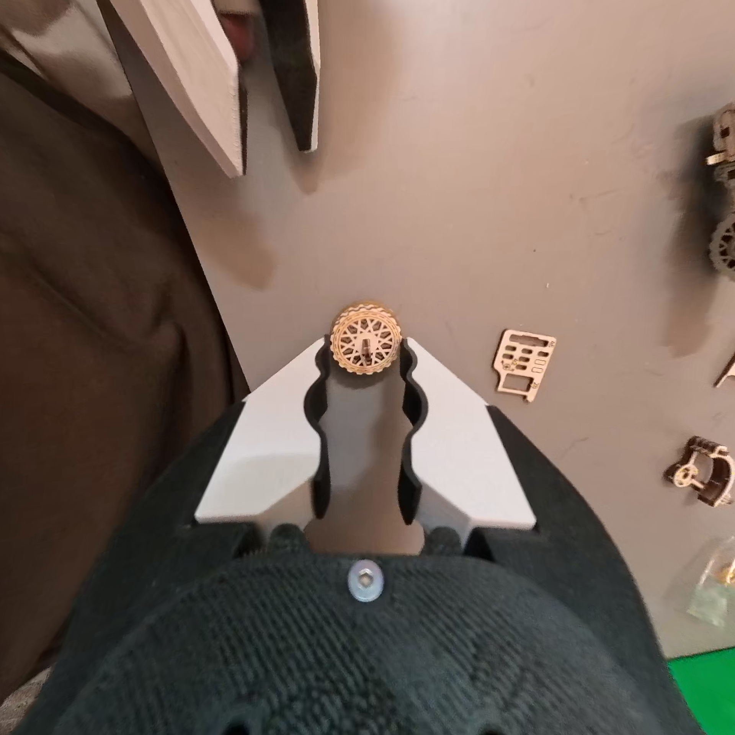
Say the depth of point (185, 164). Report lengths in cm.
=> 13.5 centimetres
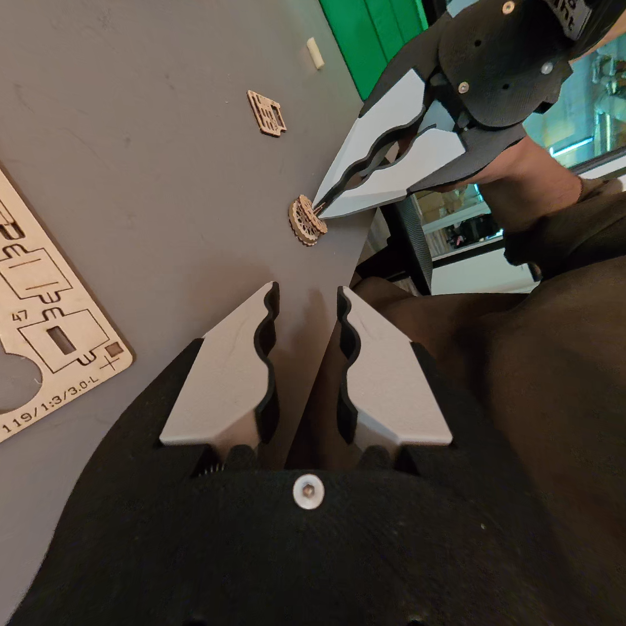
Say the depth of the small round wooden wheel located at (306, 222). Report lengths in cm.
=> 20.2 centimetres
